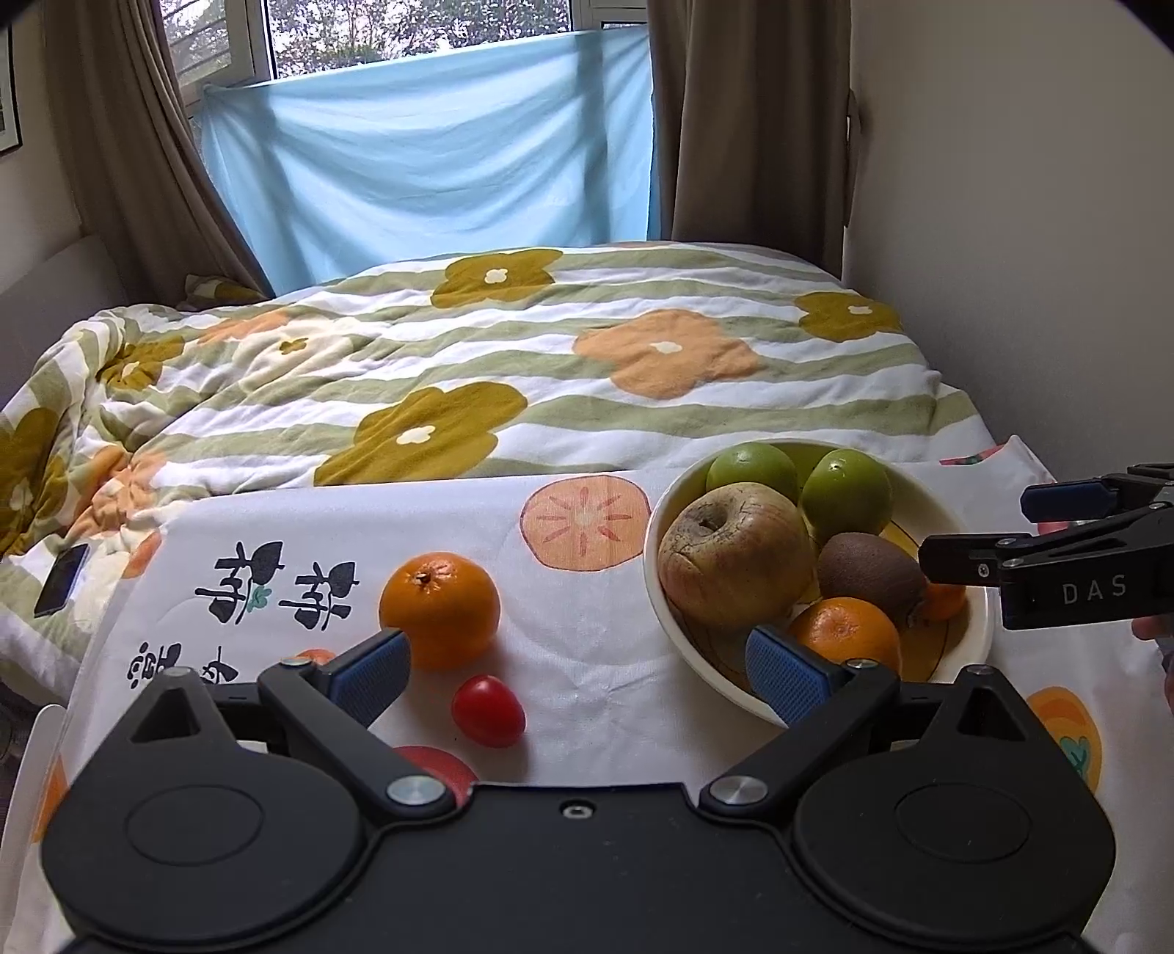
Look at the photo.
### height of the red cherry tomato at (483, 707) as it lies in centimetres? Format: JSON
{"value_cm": 2.4}

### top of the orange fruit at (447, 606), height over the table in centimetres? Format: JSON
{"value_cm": 4.8}

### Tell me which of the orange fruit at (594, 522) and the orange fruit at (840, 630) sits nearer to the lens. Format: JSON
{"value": "orange fruit at (840, 630)"}

